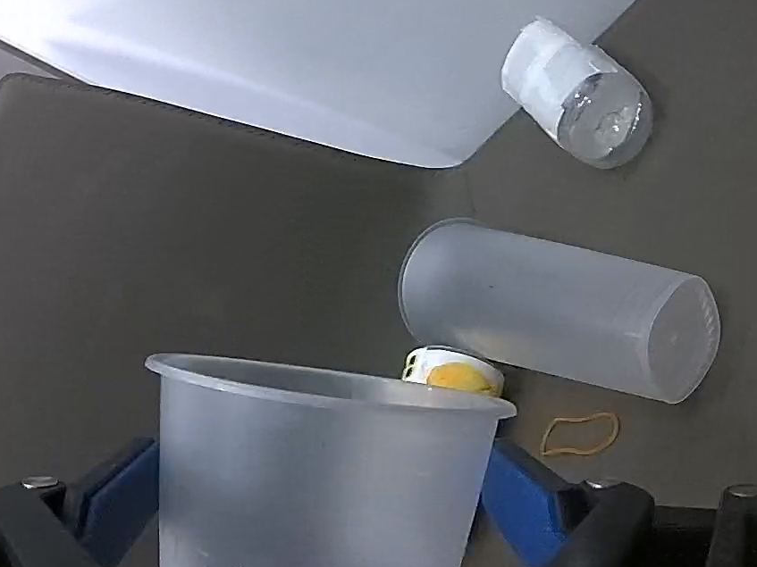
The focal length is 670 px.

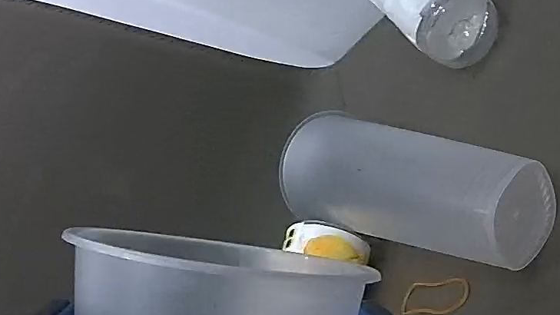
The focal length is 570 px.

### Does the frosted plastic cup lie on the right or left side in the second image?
right

